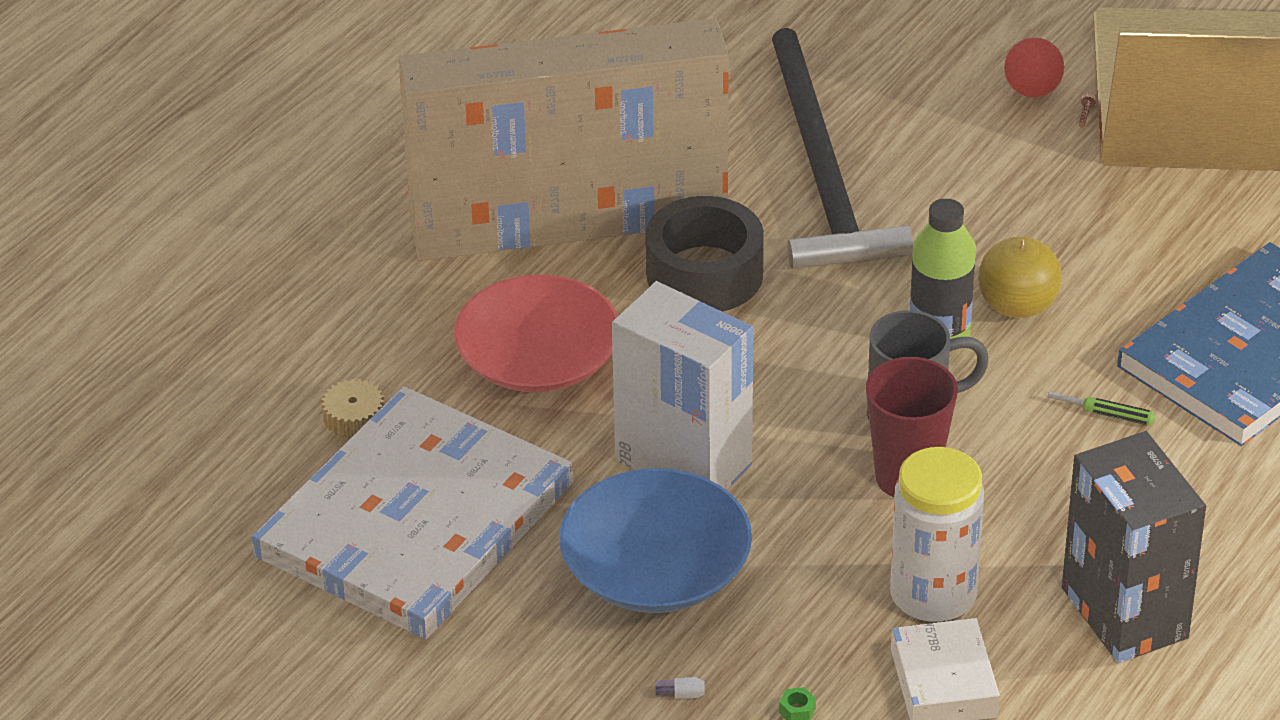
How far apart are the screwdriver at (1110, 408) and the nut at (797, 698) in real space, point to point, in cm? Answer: 43 cm
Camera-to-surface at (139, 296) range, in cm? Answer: 325 cm
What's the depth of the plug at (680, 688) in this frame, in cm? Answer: 288 cm
